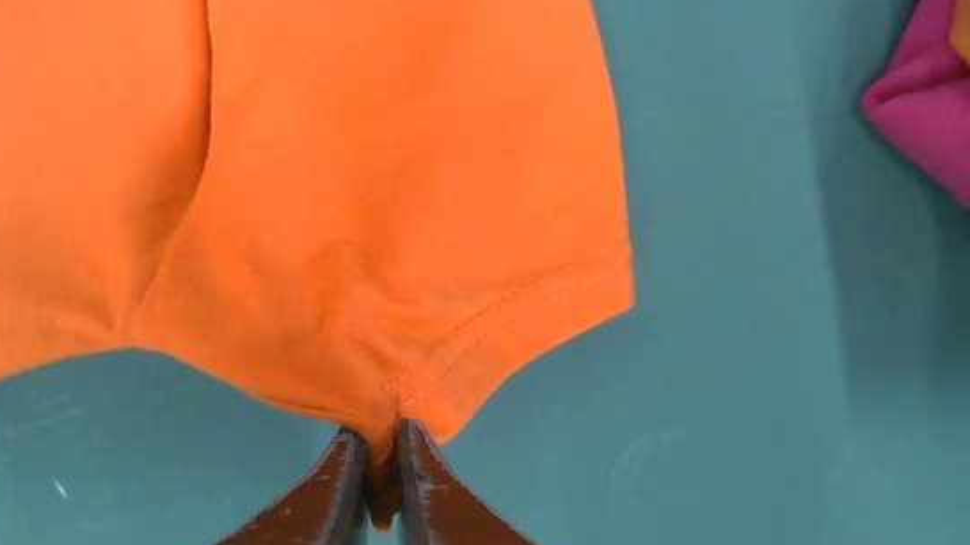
What forward distance along the gripper's axis separates the fingertips from the orange cloth at (297, 151)?
Answer: 3.1 in
distance left right from fingers to the magenta cloth at (917, 103)?
Answer: 6.3 in right
How far left or right of the fingertips is the orange cloth at (297, 151)?
Answer: 0.9 in left
